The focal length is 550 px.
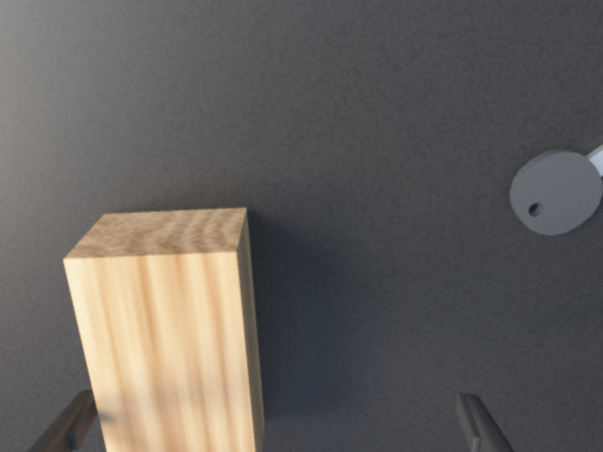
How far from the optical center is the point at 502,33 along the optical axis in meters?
0.132

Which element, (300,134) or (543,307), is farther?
(543,307)

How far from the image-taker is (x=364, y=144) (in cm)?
14.2

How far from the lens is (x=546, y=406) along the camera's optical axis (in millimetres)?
175

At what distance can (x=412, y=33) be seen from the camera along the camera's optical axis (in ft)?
0.434

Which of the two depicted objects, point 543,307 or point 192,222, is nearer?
point 192,222

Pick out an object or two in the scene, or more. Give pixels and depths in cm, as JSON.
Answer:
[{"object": "key", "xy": [558, 190], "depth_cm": 14.4}, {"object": "block", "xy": [170, 330], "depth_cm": 12.9}]

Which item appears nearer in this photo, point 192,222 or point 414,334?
point 192,222

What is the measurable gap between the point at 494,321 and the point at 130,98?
0.395ft

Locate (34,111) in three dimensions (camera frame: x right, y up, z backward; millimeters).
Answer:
(-67, 29, -138)

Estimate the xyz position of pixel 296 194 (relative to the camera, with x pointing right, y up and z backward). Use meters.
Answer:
(-0.001, 0.008, -0.147)

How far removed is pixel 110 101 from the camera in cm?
13.7

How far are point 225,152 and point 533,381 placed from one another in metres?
0.119

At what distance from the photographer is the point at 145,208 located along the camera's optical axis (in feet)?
0.486

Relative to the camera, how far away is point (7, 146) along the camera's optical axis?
0.141 m

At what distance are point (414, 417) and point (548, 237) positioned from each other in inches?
2.80

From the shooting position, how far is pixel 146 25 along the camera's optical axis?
5.14 inches

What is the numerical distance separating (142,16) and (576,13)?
0.104 meters
